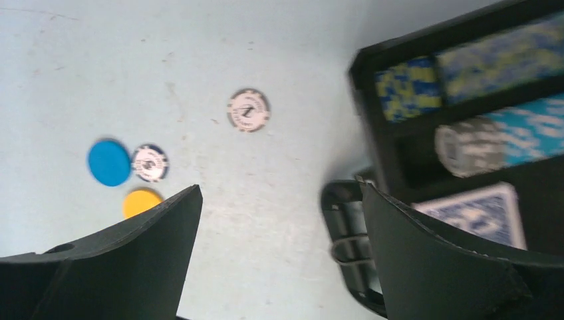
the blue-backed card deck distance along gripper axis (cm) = 2.0
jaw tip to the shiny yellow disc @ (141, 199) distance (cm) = 22.5
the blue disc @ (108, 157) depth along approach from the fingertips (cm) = 11.5
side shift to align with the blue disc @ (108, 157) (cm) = left 18.7
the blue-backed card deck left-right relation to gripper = right
